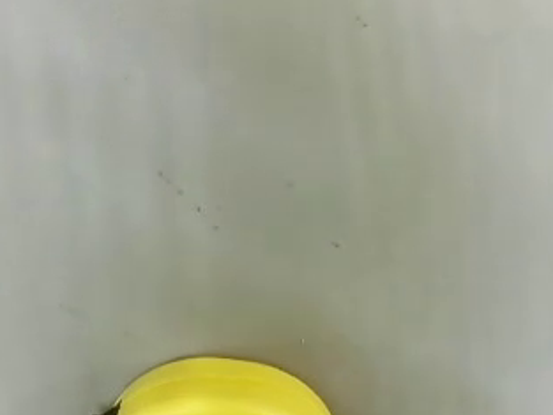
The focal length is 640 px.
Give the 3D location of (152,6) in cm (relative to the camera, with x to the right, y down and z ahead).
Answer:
(-2.3, -3.9, 11.9)

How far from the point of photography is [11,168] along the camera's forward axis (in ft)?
0.413

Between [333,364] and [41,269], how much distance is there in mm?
68

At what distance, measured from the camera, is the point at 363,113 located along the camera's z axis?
127 millimetres

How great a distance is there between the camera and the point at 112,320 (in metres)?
0.136

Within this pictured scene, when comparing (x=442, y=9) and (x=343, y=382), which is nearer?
(x=442, y=9)

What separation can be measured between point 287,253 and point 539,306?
60mm

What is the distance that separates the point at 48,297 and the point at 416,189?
0.268ft

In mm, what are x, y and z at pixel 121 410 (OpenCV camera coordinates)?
(-33, 42, 127)

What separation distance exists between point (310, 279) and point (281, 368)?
22 mm

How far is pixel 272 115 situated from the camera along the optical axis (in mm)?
126

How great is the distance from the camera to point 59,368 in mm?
138

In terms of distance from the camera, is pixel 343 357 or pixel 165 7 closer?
pixel 165 7

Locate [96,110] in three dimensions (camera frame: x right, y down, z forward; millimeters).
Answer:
(-35, -20, 124)

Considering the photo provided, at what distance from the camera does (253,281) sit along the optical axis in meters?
0.135

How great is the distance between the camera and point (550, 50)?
124 mm

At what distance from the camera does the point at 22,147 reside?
125 millimetres

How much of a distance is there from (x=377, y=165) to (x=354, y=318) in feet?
0.111

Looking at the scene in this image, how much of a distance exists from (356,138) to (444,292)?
3.9cm

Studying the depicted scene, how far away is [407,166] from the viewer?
13.0cm
